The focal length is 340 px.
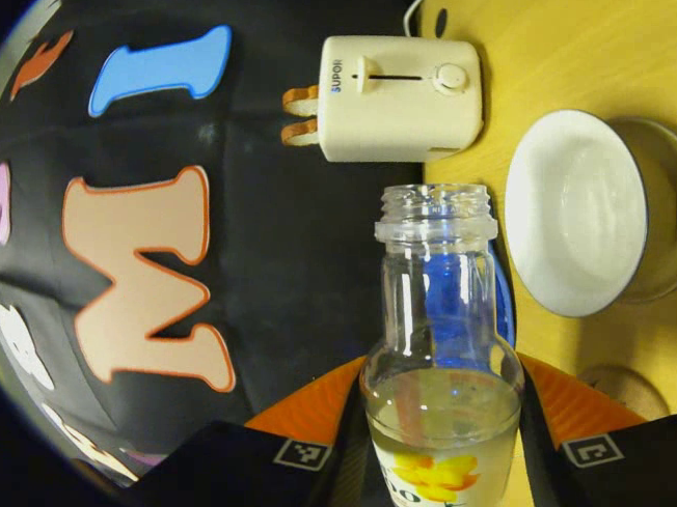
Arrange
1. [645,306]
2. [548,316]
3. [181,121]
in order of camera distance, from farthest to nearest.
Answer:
[181,121], [548,316], [645,306]

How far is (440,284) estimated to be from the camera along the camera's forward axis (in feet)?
0.307

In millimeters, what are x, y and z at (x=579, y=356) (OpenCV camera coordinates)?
(144, 80, 160)

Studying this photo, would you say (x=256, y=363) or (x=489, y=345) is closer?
(x=489, y=345)

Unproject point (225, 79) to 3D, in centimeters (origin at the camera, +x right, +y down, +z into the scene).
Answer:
(-19.0, -27.6, 41.3)

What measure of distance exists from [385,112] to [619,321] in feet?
0.761

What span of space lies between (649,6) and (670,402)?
9.19 inches

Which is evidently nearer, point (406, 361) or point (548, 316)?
point (406, 361)

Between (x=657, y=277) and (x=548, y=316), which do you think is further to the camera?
(x=548, y=316)

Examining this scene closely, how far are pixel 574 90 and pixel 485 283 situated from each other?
16.1cm

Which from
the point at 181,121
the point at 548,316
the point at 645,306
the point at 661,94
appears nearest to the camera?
the point at 661,94

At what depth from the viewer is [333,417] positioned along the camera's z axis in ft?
0.313

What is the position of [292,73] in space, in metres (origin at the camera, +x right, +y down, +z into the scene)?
(-0.086, -0.286, 0.414)

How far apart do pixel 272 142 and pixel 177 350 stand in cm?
37.8

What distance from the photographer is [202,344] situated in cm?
45.4

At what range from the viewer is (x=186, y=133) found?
43.6cm

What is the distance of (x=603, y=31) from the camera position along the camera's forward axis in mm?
100

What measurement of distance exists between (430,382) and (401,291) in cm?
3.4

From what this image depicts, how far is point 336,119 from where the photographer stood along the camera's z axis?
0.241 metres

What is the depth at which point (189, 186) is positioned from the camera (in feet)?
1.463

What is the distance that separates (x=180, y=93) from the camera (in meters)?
0.416

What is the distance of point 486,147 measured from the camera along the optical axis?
10.37 inches

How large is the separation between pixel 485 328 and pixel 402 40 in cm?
25.1
